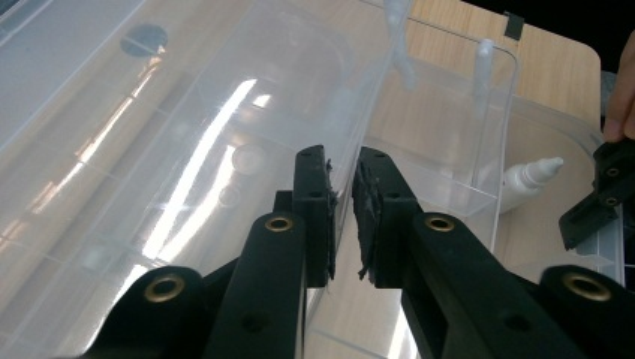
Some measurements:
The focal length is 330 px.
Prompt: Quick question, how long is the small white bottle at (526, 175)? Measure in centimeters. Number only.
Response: 5.1

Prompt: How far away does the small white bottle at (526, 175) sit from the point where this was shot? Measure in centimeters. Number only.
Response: 26.1

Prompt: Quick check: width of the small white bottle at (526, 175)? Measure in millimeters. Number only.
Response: 26

